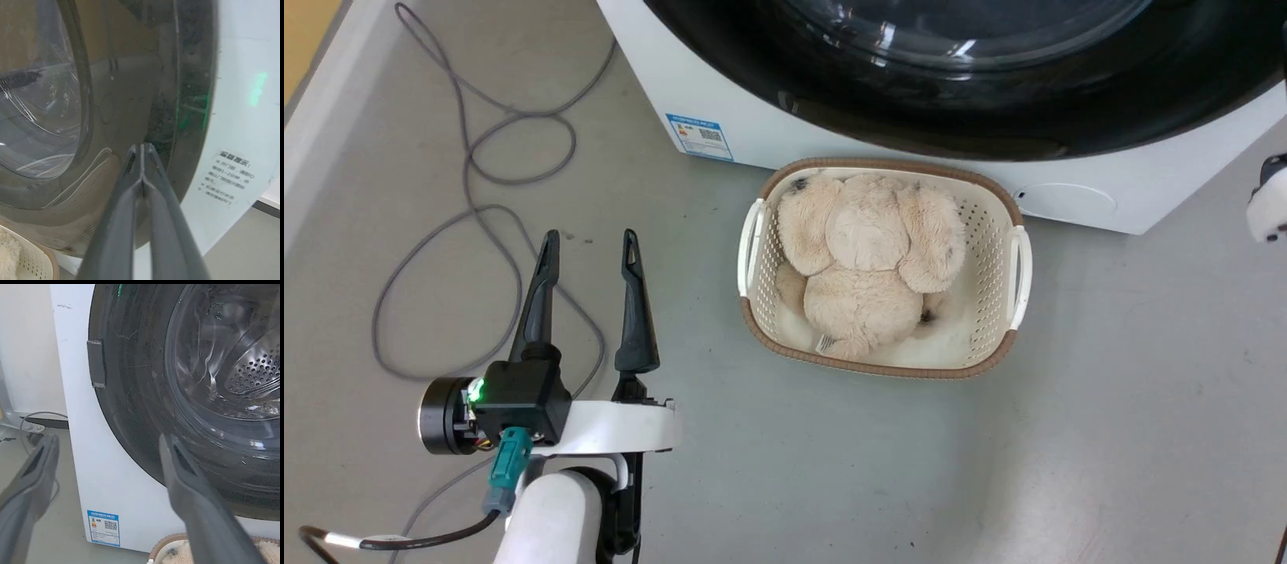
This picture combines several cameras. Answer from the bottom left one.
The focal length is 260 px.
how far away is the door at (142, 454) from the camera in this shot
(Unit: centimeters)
approx. 39.1 cm
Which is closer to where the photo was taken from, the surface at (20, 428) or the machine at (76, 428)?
the machine at (76, 428)
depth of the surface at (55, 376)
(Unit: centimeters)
approx. 99.1 cm
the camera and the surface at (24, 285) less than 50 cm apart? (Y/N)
N
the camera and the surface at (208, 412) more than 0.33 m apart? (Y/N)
Y
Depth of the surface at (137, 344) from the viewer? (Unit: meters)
approx. 0.330 m
